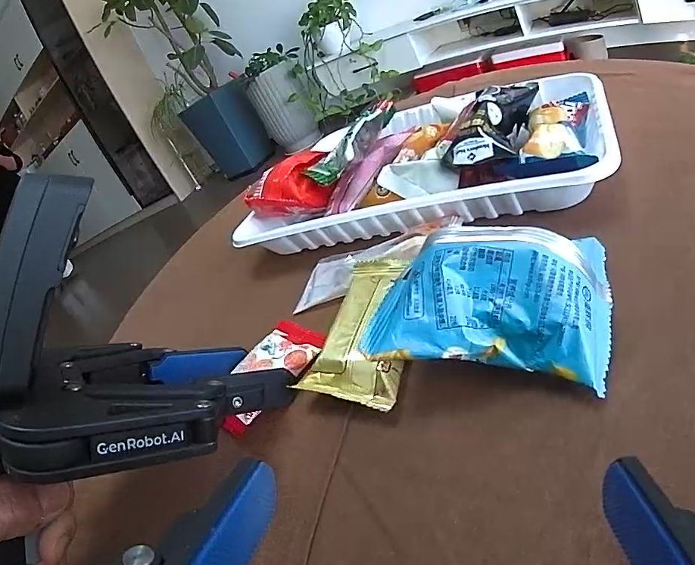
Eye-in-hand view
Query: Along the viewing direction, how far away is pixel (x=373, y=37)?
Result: 2005 millimetres
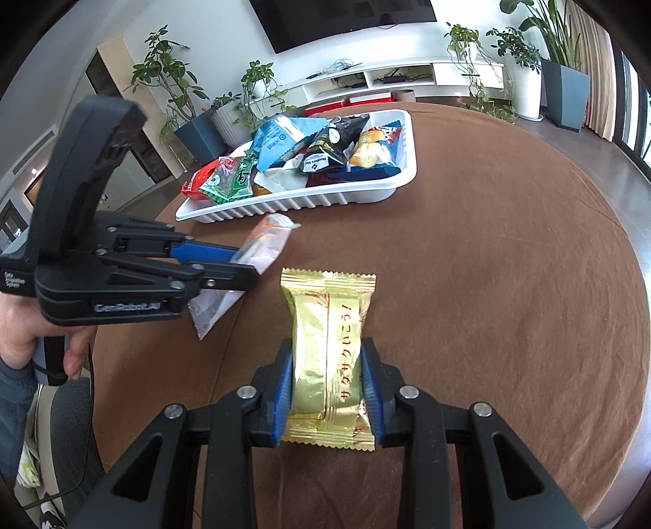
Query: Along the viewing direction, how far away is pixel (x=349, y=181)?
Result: 192 millimetres
